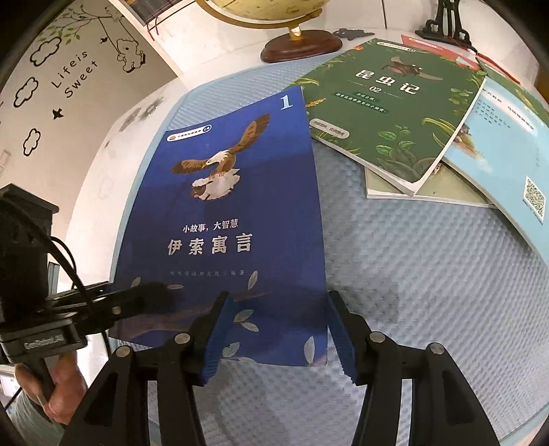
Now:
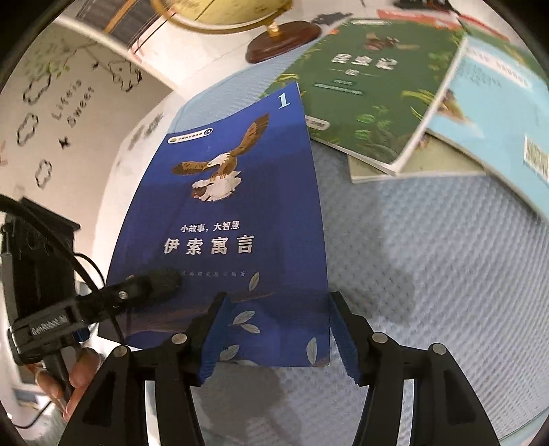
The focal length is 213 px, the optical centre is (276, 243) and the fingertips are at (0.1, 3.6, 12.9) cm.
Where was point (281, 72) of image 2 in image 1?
[300, 76]
